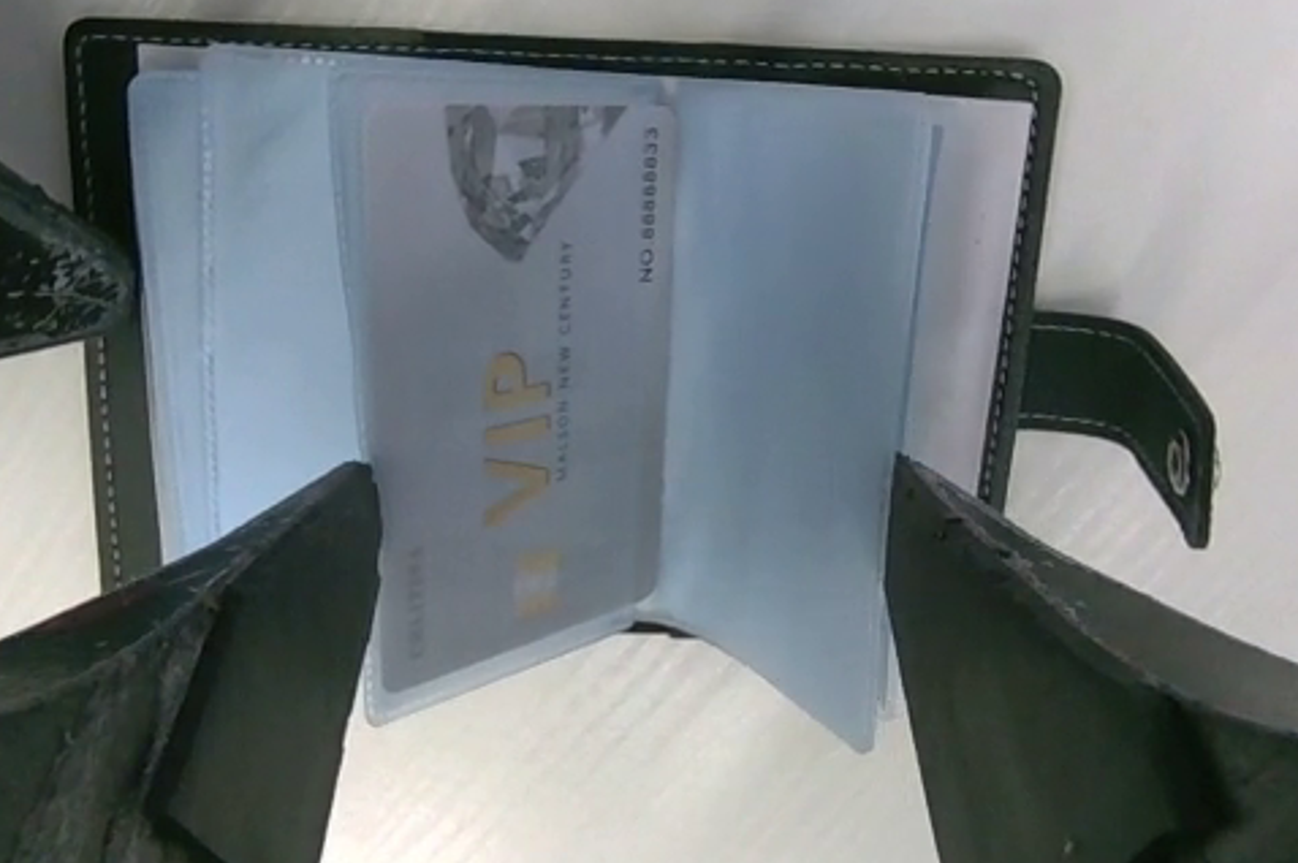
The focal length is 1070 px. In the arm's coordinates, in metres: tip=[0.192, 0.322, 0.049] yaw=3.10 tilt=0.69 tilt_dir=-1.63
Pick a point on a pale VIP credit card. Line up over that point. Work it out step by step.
Pale VIP credit card: at (517, 210)
Where the gripper would land: (632, 447)
Offset right in the image ~ -0.016 m
Offset up in the image ~ 0.038 m
Image right, in the arm's axes = (cos(yaw), sin(yaw)) = (cos(3.10), sin(3.10)) = (-0.999, 0.042)
Image up, in the arm's axes = (-sin(yaw), cos(yaw)) = (-0.042, -0.999)
Move = offset right * image right + offset up * image up = -0.016 * (-0.999, 0.042) + 0.038 * (-0.042, -0.999) = (0.014, -0.039) m
New position = tip + move = (0.192, 0.322) + (0.014, -0.039) = (0.206, 0.283) m
Length of the move = sqrt(0.014**2 + (-0.039)**2) = 0.041 m
Lined up already (within 0.02 m)? 0.041 >= 0.02, so no
